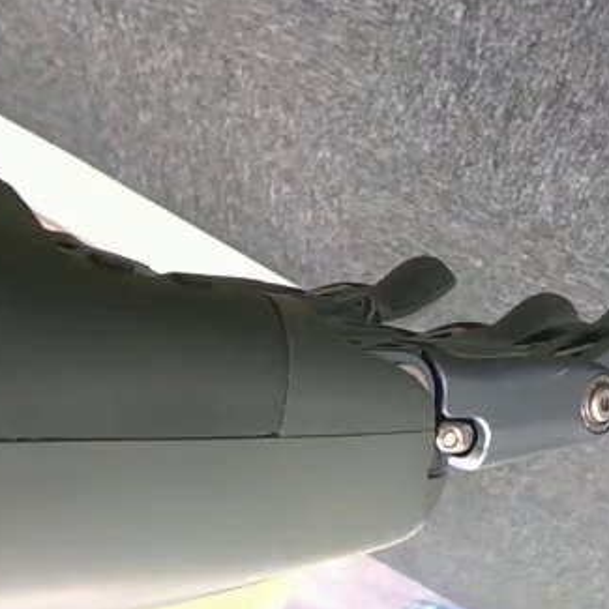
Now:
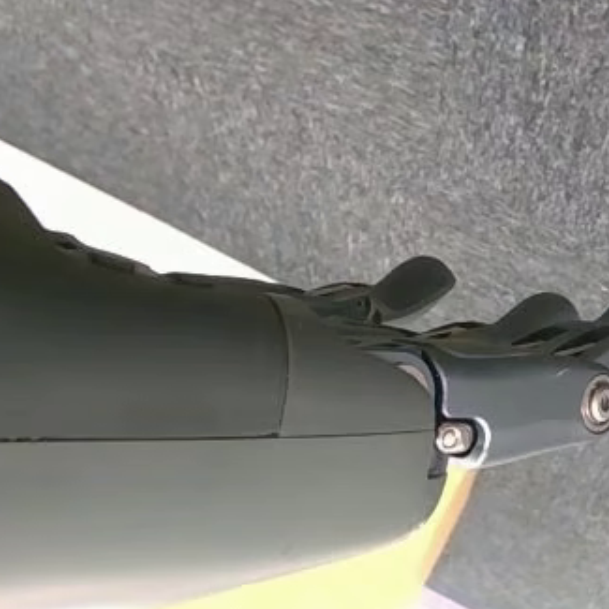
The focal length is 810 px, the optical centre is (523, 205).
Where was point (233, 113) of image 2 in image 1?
[157, 53]
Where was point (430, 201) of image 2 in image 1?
[357, 158]
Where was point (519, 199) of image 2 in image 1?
[448, 163]
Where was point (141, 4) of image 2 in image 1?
out of view
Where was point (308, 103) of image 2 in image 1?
[238, 50]
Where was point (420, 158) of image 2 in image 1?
[350, 115]
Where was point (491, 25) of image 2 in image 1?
out of view
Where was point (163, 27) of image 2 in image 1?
out of view
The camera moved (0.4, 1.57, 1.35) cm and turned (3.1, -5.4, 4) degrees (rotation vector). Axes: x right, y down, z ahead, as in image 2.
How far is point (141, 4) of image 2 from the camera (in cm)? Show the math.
Match in image 1: out of view, so can't triangulate
Depth by eye ≈ 111.7 cm
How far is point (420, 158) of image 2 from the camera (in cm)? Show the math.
Match in image 1: (350, 115)
Lens distortion: small
Corrected for the turn = (350, 115) rotated by (-3.1, 5.4, -4) degrees = (425, 170)
Shift in y = 170 − 158 = 12 px
Pixels from centre = 170 − 205 = -35 px
Depth = (focal length × move down − pixels from centre × move ahead) ÷ shift = (810 × 1.57 − (-35) × 1.35) ÷ 12 = (1271.7 − (-47.25)) ÷ 12 = 1318.95 ÷ 12 = 109.9 cm
